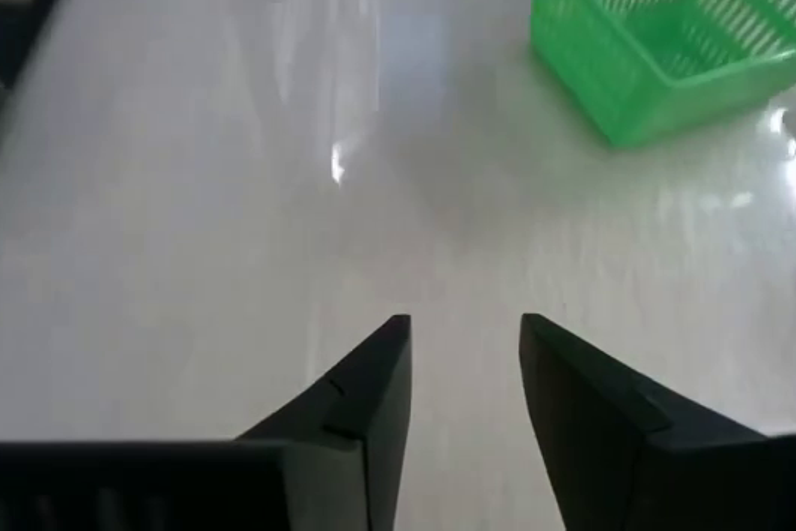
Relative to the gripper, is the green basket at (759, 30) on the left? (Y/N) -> N
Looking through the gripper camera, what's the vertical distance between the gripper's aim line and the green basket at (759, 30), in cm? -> 8.3 cm up
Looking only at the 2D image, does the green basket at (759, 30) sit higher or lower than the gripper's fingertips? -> higher
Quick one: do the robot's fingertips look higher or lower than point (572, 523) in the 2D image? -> higher
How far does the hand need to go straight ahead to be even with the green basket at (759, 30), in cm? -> 20.8 cm
